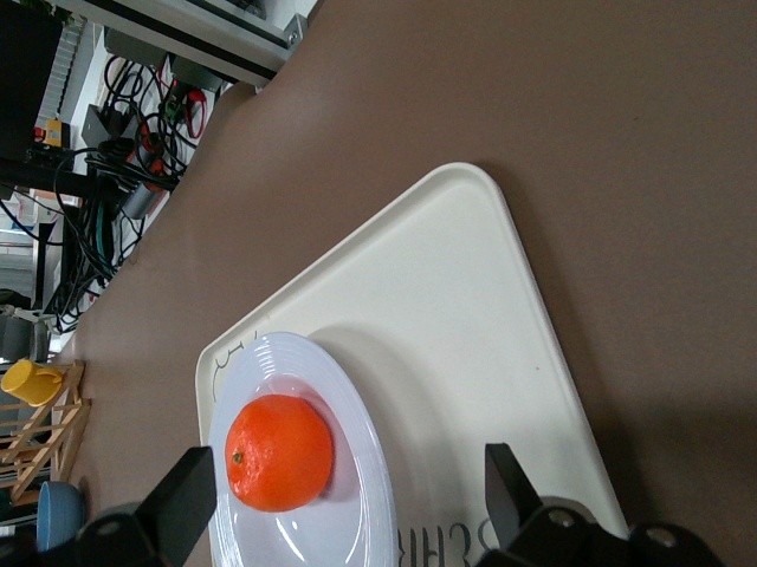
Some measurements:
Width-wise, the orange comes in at 3 inches.
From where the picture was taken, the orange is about 11 inches away.
